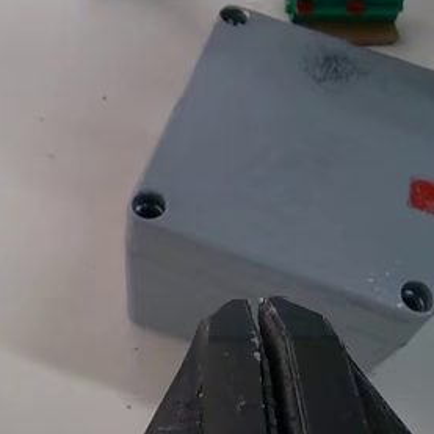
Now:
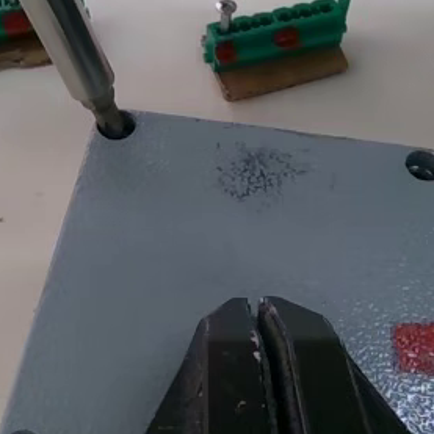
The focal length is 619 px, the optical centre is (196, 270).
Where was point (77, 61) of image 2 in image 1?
moved
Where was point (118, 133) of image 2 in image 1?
[235, 21]
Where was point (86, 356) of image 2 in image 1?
[197, 154]
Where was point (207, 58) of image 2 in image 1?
[288, 10]
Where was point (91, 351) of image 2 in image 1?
[200, 152]
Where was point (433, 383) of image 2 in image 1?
[428, 217]
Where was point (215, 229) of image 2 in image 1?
[294, 97]
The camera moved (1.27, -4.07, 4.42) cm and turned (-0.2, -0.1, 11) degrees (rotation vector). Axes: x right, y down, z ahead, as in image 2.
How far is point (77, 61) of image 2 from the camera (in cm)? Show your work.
Match in image 1: it moved, so can't triangulate
Estimated depth ≈ 10.4 cm
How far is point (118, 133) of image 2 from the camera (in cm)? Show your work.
Match in image 1: (235, 21)
Lens distortion: small
Corrected for the turn = (235, 21) rotated by (0.2, 0.1, -11) degrees = (188, 16)
Shift in y = 16 − 133 = -117 px
Pixels from centre = 16 − 270 = -254 px
Depth = (focal length × move down − pixels from centre × move ahead) / shift = (619 × (-4.07) − (-254) × 4.42) / (-117) = (-2519.33 − (-1122.68)) / (-117) = -1396.65 / (-117) = 11.9 cm
